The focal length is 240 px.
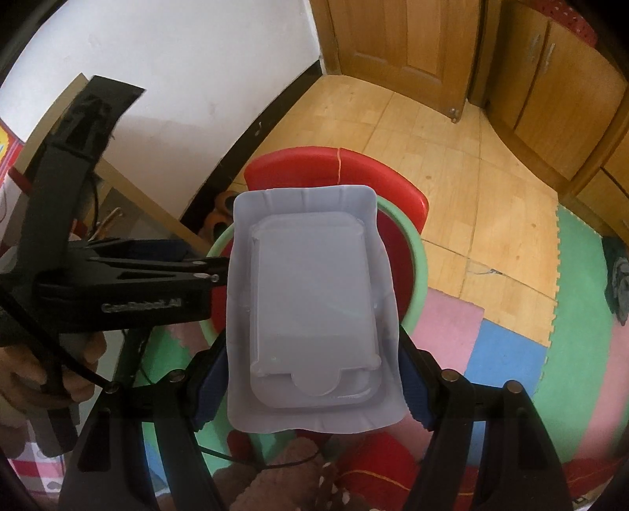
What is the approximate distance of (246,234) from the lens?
0.115m

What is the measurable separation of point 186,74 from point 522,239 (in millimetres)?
1311

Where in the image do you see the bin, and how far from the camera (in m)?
(417, 275), 0.206 m

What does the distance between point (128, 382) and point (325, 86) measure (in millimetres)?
1796

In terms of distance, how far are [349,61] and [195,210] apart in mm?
1170

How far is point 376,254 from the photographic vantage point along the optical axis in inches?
4.35

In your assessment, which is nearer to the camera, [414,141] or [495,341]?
[495,341]

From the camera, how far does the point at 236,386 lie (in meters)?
0.094

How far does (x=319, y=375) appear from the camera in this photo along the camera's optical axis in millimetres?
85

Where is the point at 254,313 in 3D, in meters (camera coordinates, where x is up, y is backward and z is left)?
(-0.020, -0.095, 0.025)

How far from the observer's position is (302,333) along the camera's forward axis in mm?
92

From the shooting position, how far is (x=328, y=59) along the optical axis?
1.071 metres

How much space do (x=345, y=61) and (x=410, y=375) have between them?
5.112 feet

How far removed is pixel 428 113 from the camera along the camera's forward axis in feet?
3.010

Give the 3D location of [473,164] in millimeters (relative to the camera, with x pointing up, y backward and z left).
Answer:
(406, -783, -650)

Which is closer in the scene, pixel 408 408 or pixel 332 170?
pixel 408 408

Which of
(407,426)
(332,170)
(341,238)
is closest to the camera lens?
(341,238)

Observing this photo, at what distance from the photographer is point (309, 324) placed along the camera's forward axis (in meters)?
0.094
